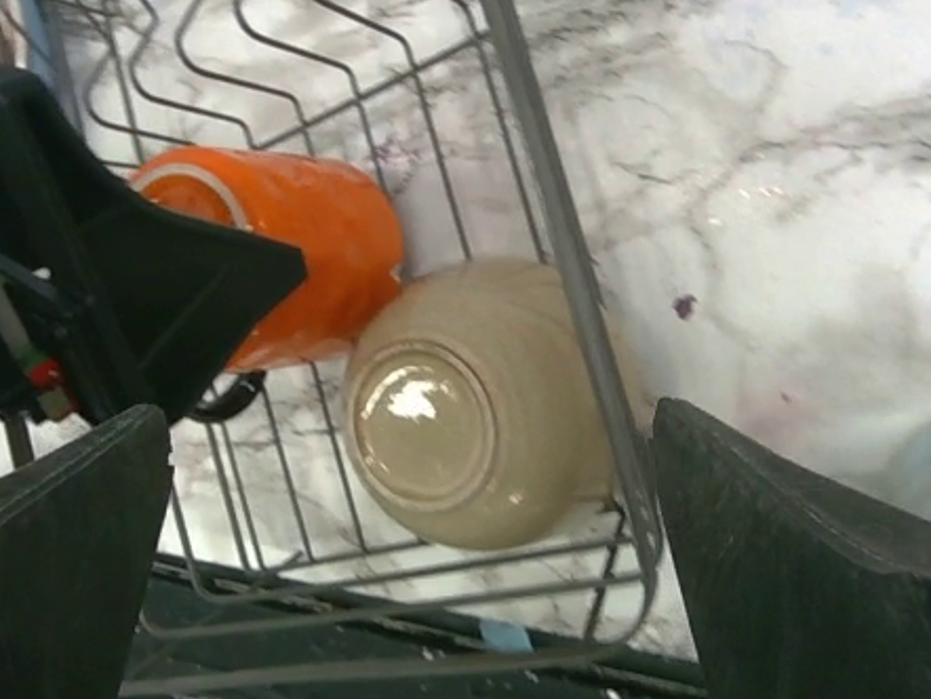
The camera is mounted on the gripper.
The side offset from the fingertips to the orange mug works out to 3.8 centimeters to the left.
To be level with the orange mug, the gripper must still advance 15.1 centimeters.
